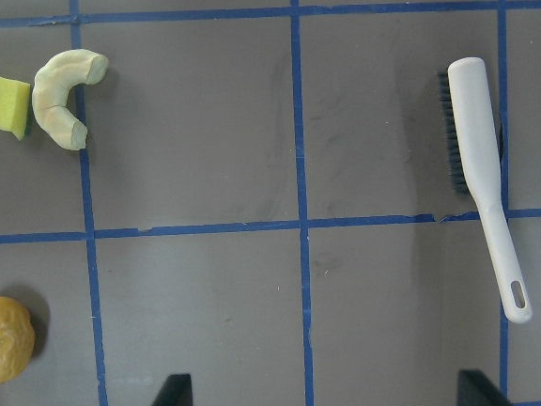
Tool tip up/down in camera frame to the brush @ (474, 164) ... Up.
fingertip advance needed to reach the handle @ (510, 282) ... 28.6 cm.
side shift to align with the brush @ (474, 164) ... Right: 17.8 cm.
sideways offset of the handle @ (510, 282) from fingertips ... Right: 21.1 cm.
the brush @ (474, 164) ahead of fingertips along the approach axis ... 30.7 cm.
